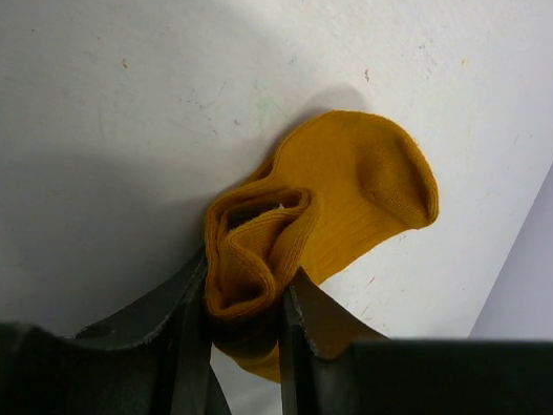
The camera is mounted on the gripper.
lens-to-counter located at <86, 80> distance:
98mm
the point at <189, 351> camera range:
89mm
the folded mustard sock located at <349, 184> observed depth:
182mm
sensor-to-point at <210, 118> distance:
130mm
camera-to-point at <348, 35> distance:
164mm
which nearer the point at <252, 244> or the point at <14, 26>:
The point at <14, 26>
